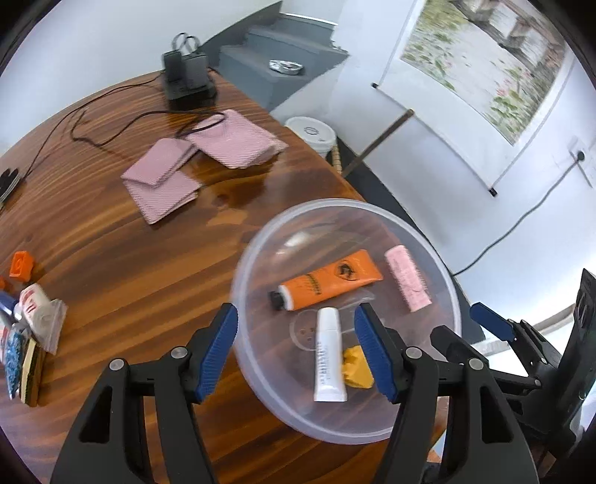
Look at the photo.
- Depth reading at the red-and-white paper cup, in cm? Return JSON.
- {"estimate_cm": null}
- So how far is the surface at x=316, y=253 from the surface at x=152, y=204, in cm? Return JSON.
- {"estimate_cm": 18.2}
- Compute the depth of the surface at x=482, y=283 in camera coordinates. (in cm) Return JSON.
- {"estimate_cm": 81.6}
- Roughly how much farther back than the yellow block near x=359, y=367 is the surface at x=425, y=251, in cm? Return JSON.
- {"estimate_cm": 7.8}
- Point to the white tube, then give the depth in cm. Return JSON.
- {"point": [328, 353], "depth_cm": 16.0}
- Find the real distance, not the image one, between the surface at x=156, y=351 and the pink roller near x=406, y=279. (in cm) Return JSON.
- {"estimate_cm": 24.0}
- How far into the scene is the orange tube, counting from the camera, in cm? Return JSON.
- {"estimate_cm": 19.1}
